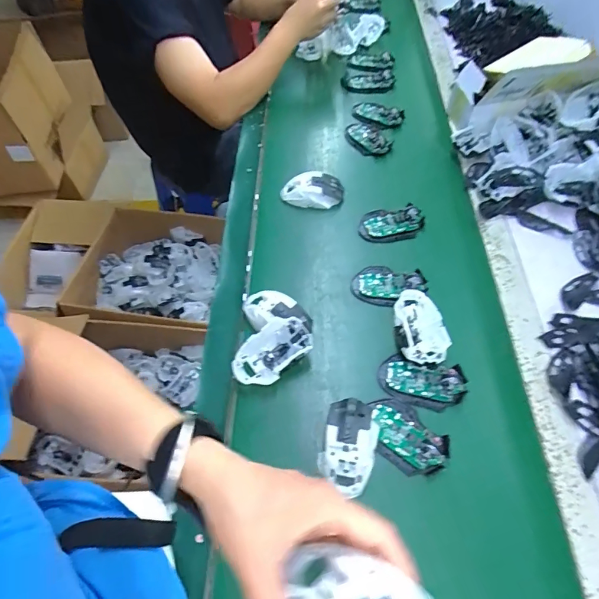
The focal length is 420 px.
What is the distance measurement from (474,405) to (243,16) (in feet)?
3.953

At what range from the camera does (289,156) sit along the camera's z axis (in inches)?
33.96

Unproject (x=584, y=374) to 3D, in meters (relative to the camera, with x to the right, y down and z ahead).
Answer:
(0.395, 0.104, 0.587)

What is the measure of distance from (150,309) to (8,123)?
0.862 meters

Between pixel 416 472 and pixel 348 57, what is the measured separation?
100.6 cm

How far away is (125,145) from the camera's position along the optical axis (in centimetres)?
198.5

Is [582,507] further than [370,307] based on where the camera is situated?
No

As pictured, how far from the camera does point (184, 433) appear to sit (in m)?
0.291

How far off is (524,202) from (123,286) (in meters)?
0.986

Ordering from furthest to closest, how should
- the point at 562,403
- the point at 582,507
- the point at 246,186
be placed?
the point at 246,186 → the point at 562,403 → the point at 582,507

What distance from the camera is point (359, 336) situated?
634 millimetres

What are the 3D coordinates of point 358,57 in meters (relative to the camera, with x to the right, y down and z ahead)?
(0.152, -0.626, 1.094)

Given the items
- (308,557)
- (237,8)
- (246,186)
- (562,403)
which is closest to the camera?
(308,557)

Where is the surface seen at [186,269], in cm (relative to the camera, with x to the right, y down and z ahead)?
(-33.3, -9.0, 124.8)

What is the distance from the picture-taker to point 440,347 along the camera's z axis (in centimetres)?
60.1

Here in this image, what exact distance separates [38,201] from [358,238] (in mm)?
1419

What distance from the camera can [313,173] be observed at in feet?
2.577

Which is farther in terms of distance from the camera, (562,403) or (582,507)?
(562,403)

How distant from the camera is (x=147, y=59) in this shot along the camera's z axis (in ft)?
3.067

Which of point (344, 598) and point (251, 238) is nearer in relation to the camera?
point (344, 598)

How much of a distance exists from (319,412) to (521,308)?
0.355 metres

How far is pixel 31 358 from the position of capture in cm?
31.2

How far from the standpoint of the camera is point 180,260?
48.24 inches
